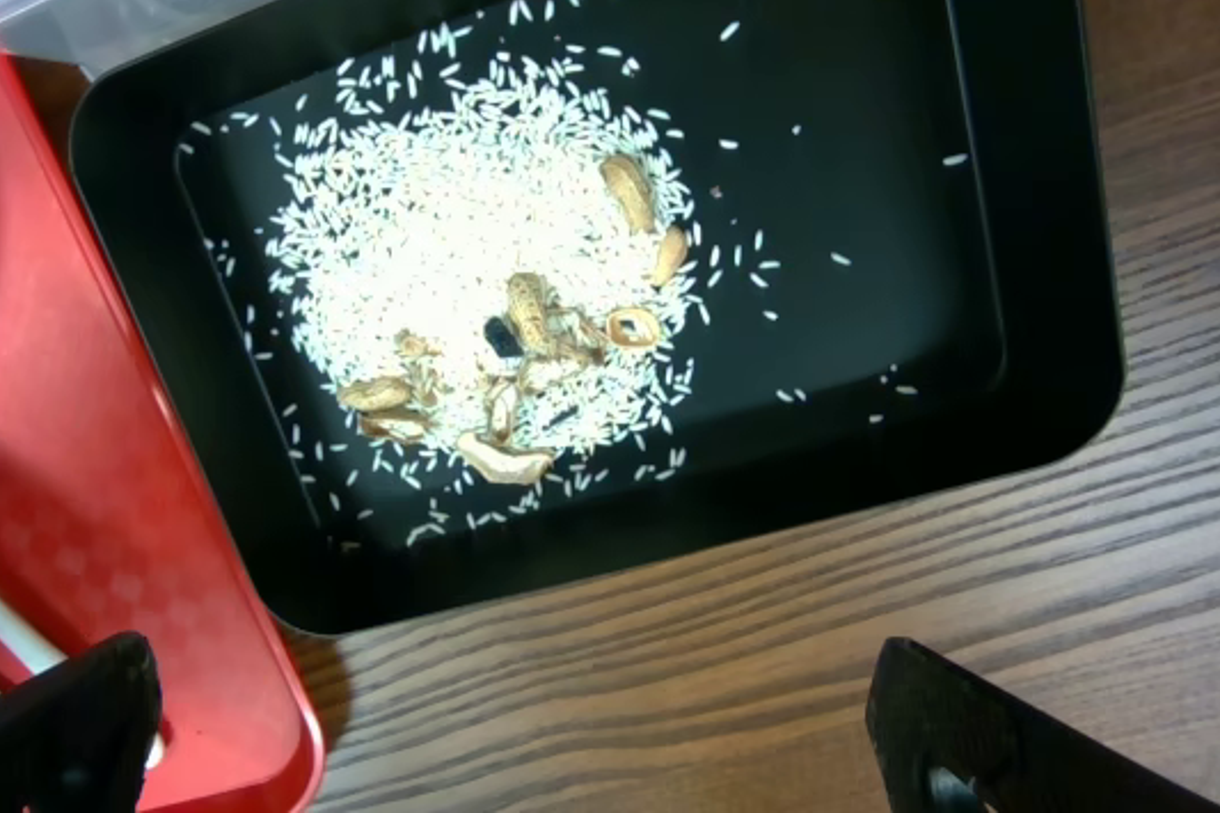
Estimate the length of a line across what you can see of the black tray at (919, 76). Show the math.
Physical size ≈ 27.3 cm
Edges: (151, 350), (1093, 137)
Apparent size = √((1093 - 151)² + (350 - 137)²) = 966 px
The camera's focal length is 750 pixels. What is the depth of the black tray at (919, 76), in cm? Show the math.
Depth = focal length · physical size / apparent size = 750 · 27.3 / 966 = 21.2 cm
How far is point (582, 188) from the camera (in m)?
0.237
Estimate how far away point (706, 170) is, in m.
0.233
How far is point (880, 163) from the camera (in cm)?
22.8
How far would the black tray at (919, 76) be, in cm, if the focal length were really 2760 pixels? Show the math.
Depth = focal length · physical size / apparent size = 2760 · 27.3 / 966 = 78.0 cm
